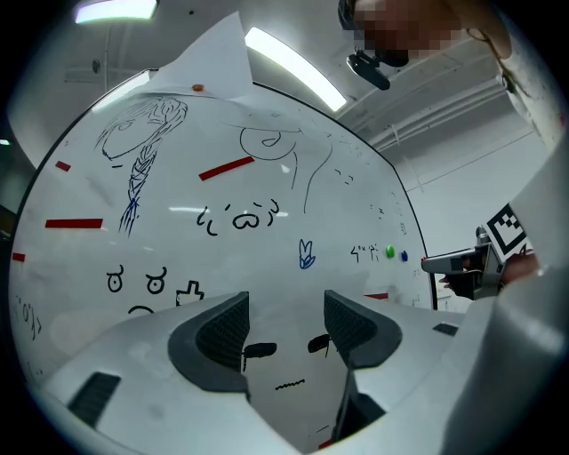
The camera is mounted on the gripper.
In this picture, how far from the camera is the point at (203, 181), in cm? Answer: 14cm from the camera.
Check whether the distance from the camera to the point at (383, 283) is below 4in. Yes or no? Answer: no
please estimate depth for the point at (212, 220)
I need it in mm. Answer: 129mm or so.
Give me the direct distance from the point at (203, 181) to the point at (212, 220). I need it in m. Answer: I get 0.05m.
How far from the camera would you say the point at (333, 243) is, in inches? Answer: Roughly 8in from the viewpoint.
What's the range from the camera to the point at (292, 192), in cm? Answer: Around 19cm.
